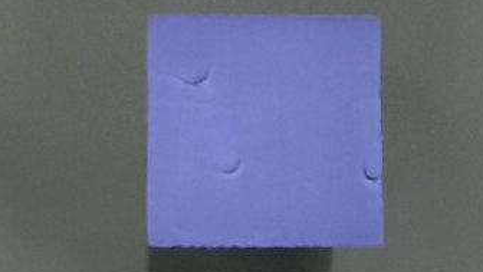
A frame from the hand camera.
- How broad is the purple block near <266, 140>, in centimetres? Digits only.
= 6.0
- Camera-to-purple block near <266, 140> range, in centimetres? Digits only.
= 17.1
